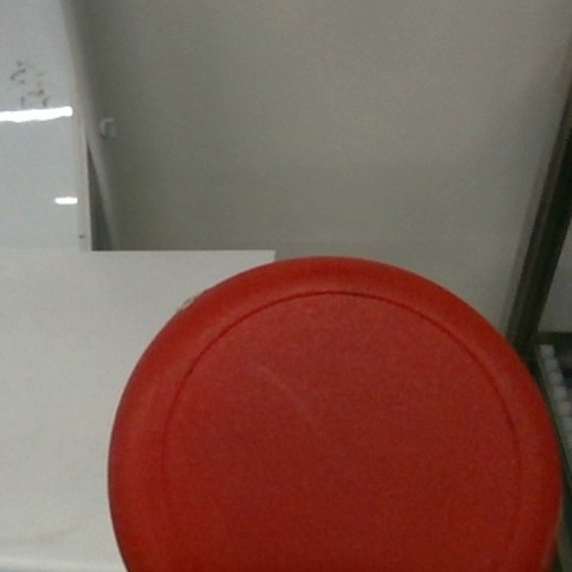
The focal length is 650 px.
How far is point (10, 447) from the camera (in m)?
0.573
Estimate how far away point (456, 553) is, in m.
0.062
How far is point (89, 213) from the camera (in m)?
0.870
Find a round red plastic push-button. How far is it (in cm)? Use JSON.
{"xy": [335, 466], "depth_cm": 6.3}
